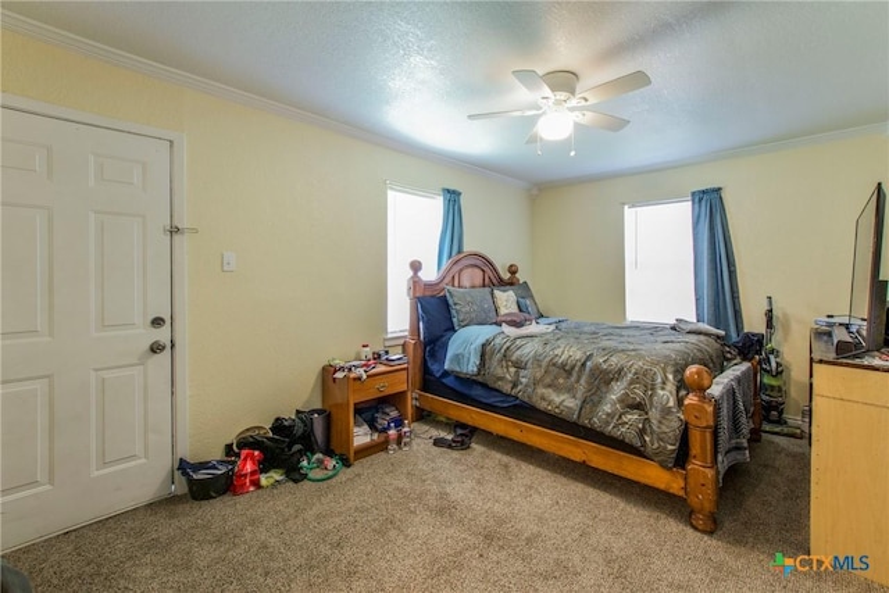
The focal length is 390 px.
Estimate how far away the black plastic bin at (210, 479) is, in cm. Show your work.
Endpoints: (177, 469), (234, 469)
True span ≈ 33.3 cm
Span in pixels = 234 - 177 = 57 px
Distance = focal length * true span / span in pixels = 390 * 33.3 / 57 = 227.8 cm
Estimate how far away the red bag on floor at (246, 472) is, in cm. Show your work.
Endpoints: (249, 449), (245, 494)
True span ≈ 27.1 cm
Span in pixels = sqrt((249 - 245)^2 + (494 - 449)^2) = 45 px
Distance = focal length * true span / span in pixels = 390 * 27.1 / 45 = 234.9 cm
